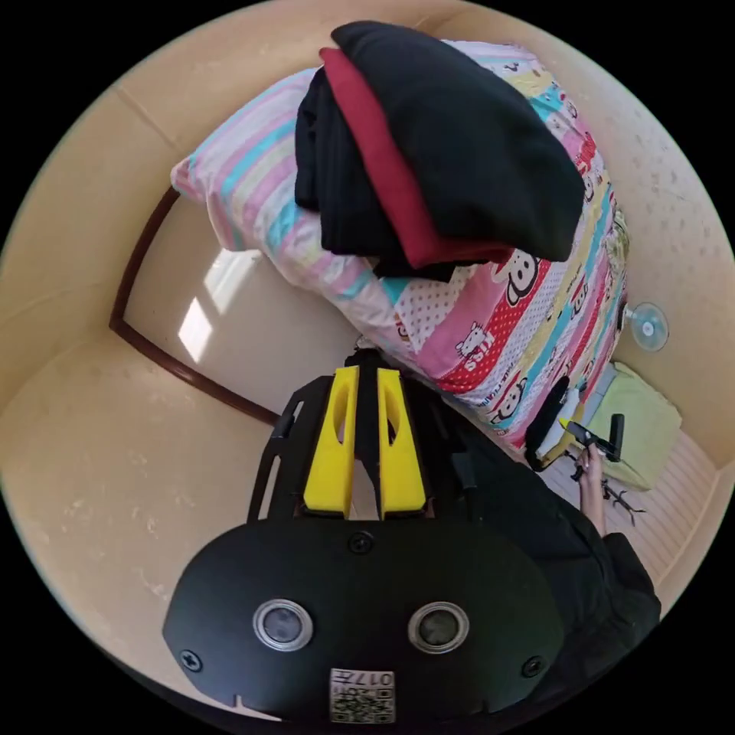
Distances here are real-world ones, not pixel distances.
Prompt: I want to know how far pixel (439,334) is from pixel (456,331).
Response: Roughly 3.7 centimetres.

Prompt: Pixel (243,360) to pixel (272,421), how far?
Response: Roughly 29.0 centimetres in a straight line.

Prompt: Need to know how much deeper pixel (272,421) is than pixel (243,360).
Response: Just about 11.5 centimetres.

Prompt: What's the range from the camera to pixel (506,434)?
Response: Depth: 63.8 centimetres.

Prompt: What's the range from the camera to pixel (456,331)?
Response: 36.6 centimetres.

